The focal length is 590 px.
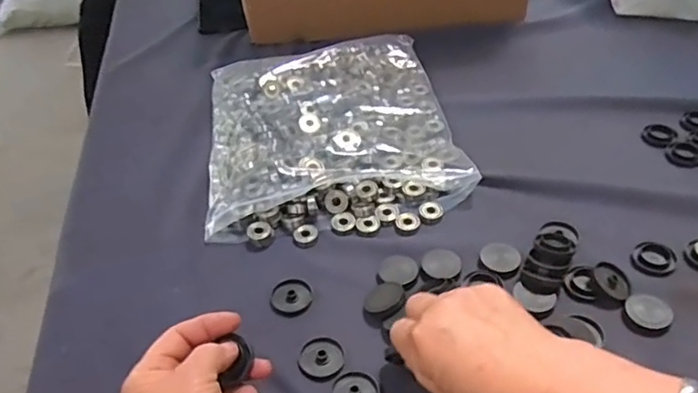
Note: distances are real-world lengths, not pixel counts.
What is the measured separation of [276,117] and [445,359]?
361 millimetres

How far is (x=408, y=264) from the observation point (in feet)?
1.620

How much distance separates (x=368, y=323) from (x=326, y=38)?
494mm

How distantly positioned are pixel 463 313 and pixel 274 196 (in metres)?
0.250

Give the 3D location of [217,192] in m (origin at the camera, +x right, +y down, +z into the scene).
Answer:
(-0.125, -0.004, 0.564)

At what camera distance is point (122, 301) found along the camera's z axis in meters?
0.472

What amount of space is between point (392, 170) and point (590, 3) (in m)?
0.490

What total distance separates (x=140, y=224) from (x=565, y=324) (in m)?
0.369

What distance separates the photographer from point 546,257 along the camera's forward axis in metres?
0.485

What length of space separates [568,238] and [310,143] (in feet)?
0.848

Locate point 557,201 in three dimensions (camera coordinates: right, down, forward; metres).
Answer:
(0.192, 0.005, 0.547)

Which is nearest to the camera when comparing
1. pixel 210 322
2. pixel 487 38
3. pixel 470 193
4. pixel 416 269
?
pixel 210 322

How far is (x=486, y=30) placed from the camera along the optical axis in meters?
0.777

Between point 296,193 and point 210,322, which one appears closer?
point 210,322

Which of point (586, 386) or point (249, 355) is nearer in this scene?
point (586, 386)

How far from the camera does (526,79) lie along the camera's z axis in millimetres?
694

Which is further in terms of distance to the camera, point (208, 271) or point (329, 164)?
point (329, 164)

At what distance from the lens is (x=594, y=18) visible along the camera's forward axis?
839 millimetres

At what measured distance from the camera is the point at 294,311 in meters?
0.474

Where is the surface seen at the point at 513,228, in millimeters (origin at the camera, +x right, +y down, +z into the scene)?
(144, 28, 520)

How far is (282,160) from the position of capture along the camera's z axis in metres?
0.582

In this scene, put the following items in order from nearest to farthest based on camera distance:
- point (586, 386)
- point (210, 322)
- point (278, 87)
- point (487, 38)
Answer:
point (586, 386)
point (210, 322)
point (278, 87)
point (487, 38)

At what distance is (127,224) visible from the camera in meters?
0.538
